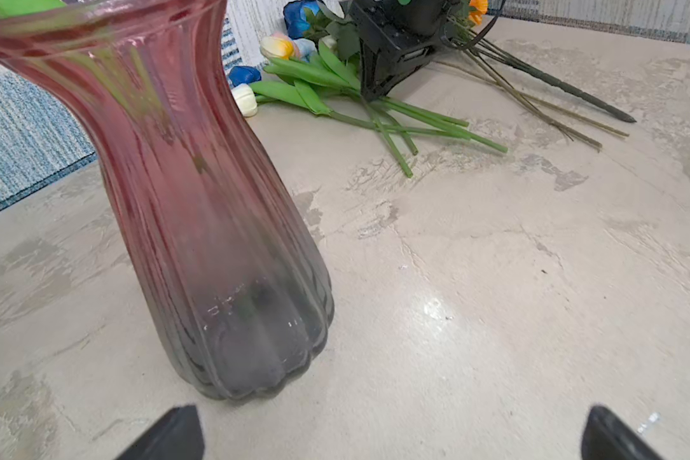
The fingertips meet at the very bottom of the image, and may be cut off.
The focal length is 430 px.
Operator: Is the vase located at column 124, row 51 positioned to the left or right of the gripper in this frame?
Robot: left
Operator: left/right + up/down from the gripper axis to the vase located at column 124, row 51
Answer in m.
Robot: left: 0.083 / up: 0.062
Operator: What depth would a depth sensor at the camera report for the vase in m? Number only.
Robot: 0.139
